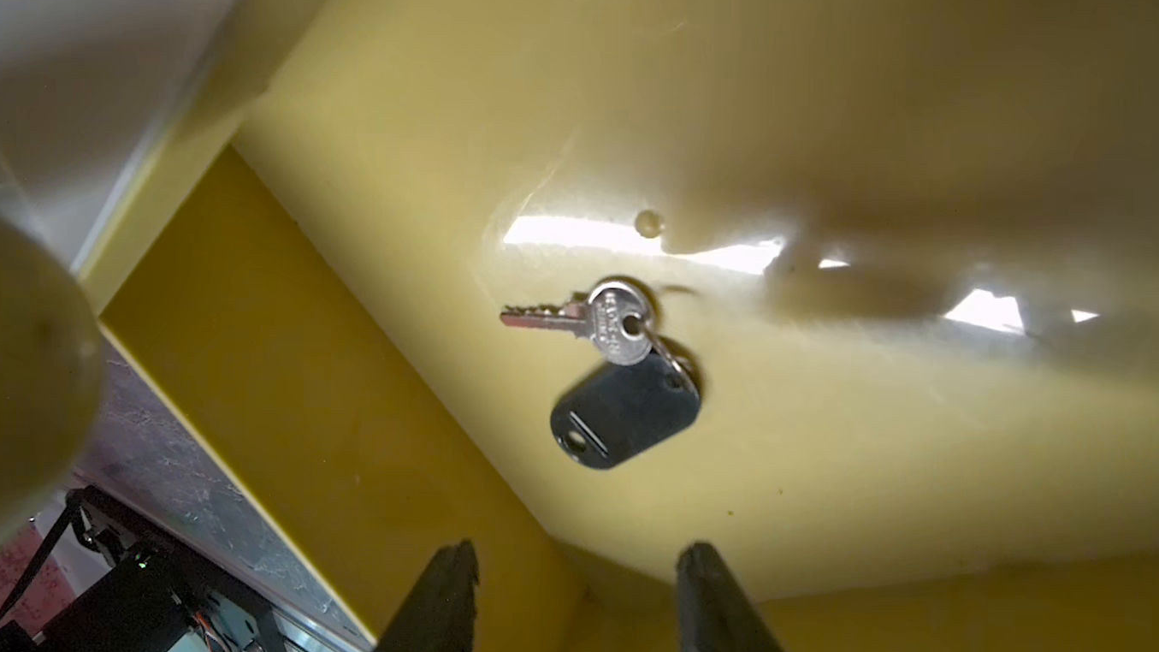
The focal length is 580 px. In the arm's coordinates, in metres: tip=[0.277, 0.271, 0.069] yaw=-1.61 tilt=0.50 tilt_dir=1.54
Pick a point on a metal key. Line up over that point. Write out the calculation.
Metal key: at (608, 318)
Going straight down, the gripper lands at: (672, 397)
Gap right in the image ≈ -0.017 m
Gap up in the image ≈ 0.015 m
Image right, in the arm's axes = (cos(yaw), sin(yaw)) = (cos(-1.61), sin(-1.61)) = (-0.039, -0.999)
Image up, in the arm's axes = (-sin(yaw), cos(yaw)) = (0.999, -0.039)
Move = gap right × image right + gap up × image up = -0.017 × (-0.039, -0.999) + 0.015 × (0.999, -0.039) = (0.016, 0.016) m
Goal = tip + move = (0.277, 0.271) + (0.016, 0.016) = (0.293, 0.287) m
Length of the move = √(0.016² + 0.016²) = 0.023 m
Lined up already (within 0.02 m)? 0.023 ≥ 0.02, so no
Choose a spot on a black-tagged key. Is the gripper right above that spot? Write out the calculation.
Black-tagged key: at (637, 404)
Going straight down, the gripper lands at: (672, 397)
Gap right in the image ≈ -0.009 m
Gap up in the image ≈ -0.005 m
Image right, in the arm's axes = (cos(yaw), sin(yaw)) = (cos(-1.61), sin(-1.61)) = (-0.039, -0.999)
Image up, in the arm's axes = (-sin(yaw), cos(yaw)) = (0.999, -0.039)
Move = gap right × image right + gap up × image up = -0.009 × (-0.039, -0.999) + (-0.005) × (0.999, -0.039) = (-0.005, 0.009) m
Goal = tip + move = (0.277, 0.271) + (-0.005, 0.009) = (0.272, 0.280) m
Length of the move = √((-0.005)² + 0.009²) = 0.010 m
Lined up (within 0.02 m)? 0.010 < 0.02, so yes
